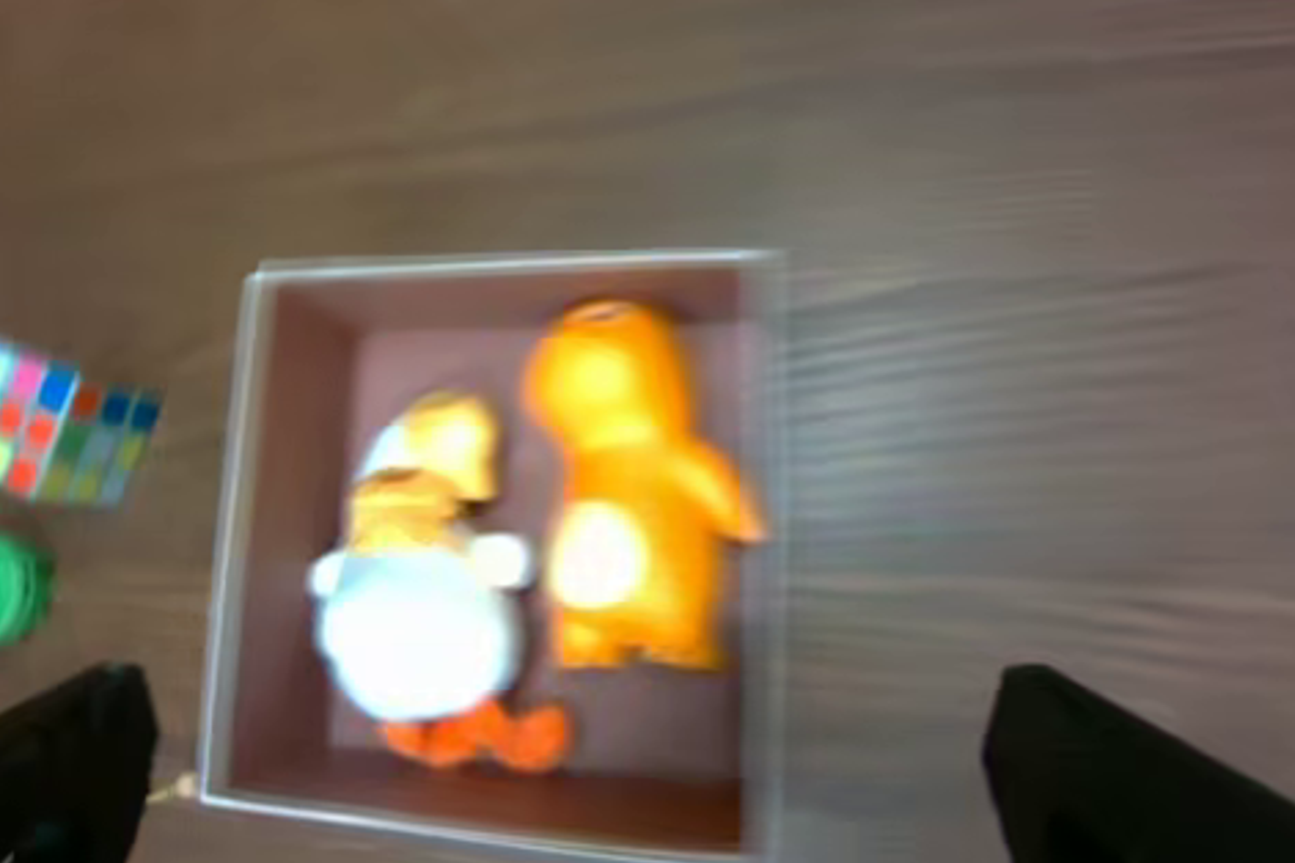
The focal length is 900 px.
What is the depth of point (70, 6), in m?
0.512
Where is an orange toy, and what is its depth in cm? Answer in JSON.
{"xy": [652, 507], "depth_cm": 31.5}
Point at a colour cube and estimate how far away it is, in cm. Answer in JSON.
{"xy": [53, 430], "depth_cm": 39.2}
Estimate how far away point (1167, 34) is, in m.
0.367
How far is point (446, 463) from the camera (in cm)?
36.6
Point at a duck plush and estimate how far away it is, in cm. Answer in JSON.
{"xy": [419, 617], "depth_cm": 32.4}
